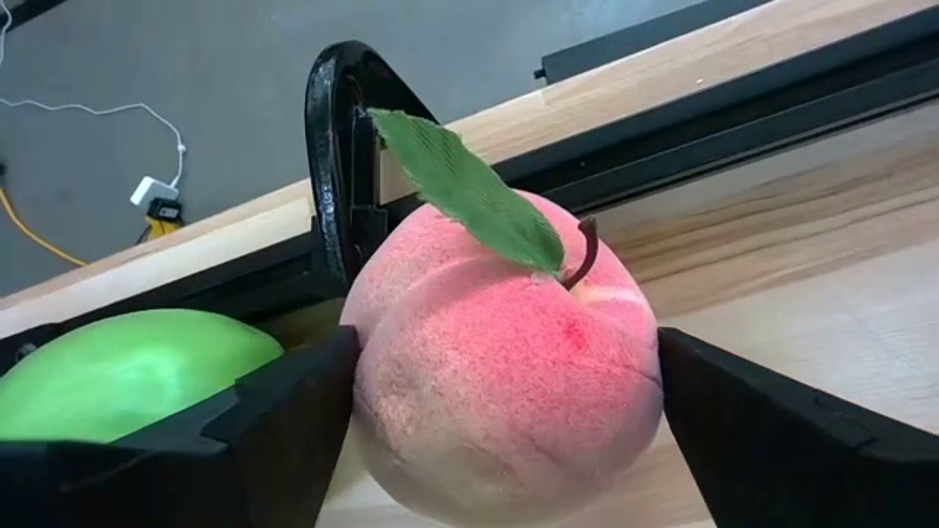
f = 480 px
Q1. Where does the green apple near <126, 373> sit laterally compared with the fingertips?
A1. left by 3.5 in

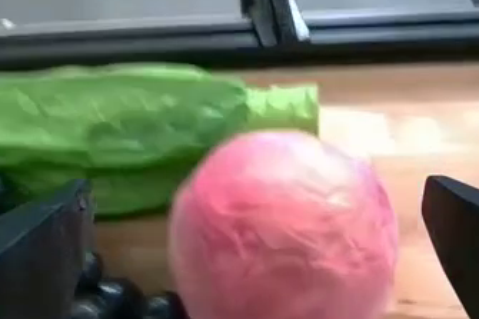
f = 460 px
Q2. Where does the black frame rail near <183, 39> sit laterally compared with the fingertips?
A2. left by 1.2 in

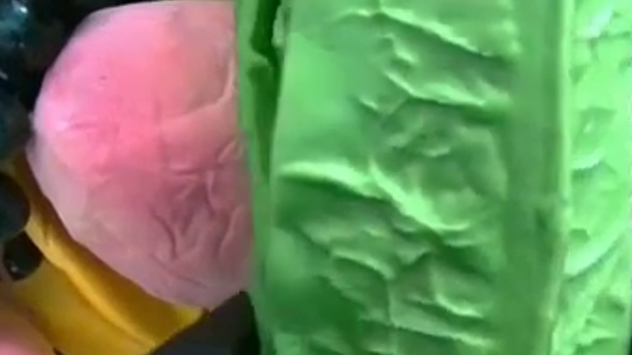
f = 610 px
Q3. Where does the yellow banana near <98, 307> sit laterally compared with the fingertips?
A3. left by 3.2 in

